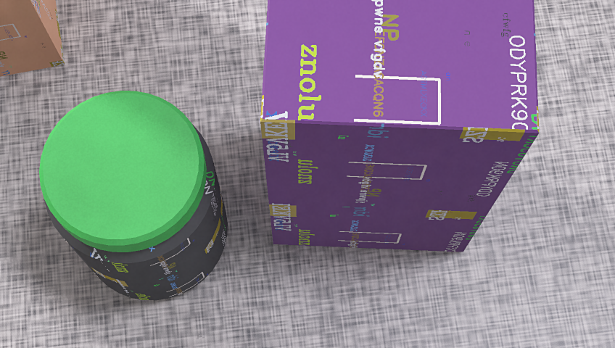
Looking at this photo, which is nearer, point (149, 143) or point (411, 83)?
point (411, 83)

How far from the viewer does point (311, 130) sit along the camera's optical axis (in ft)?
1.130

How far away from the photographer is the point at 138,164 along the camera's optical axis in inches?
15.78

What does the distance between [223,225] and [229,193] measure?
0.037m

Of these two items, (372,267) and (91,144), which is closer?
(91,144)

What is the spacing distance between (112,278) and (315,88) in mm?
158

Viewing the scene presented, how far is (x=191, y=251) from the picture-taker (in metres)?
0.431

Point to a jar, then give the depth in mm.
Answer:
[135,194], 397 mm

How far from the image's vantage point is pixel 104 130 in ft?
1.331

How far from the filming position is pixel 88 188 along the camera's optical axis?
15.65 inches

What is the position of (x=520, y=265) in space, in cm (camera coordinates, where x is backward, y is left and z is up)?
(-49.5, -10.8, -4.7)

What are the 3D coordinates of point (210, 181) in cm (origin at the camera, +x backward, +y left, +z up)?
(-41.8, 4.2, -0.3)

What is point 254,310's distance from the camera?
1.596ft

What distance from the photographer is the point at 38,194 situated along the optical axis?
50.5 centimetres

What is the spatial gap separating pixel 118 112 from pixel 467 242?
0.182m

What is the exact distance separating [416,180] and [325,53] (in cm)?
7.4

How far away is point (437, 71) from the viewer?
34.4 cm

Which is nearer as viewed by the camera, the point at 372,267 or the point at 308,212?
the point at 308,212
